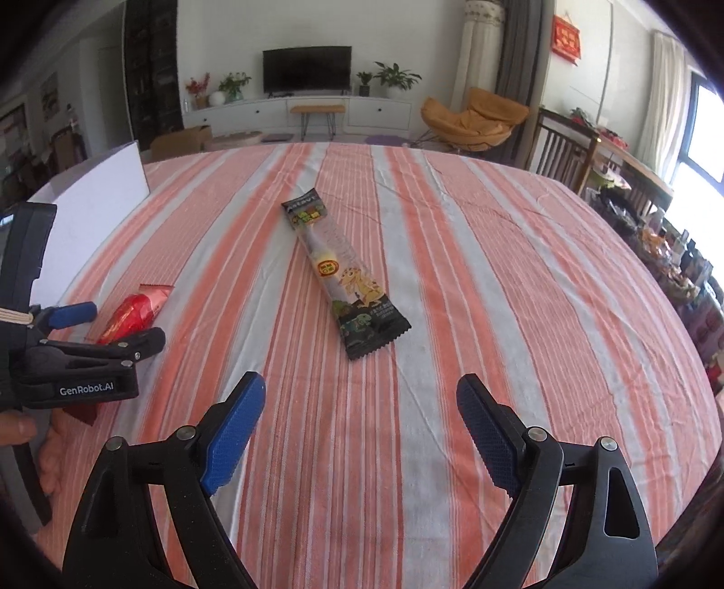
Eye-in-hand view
Camera-to-spot at (460, 368) range?
Around 17.0 cm

I want to know how far the spot at (281, 101) is from the camera.
Around 202.2 cm

What's the range from the camera to the spot at (397, 200)?
Around 32.1 cm

Report the depth value at the spot at (582, 171).
Around 122.0 cm

Tell me how far into the scene the spot at (187, 361) sits, measured from the camera.
Around 15.7 cm

Please report the distance between the lens and the spot at (218, 142).
Around 202.5 cm

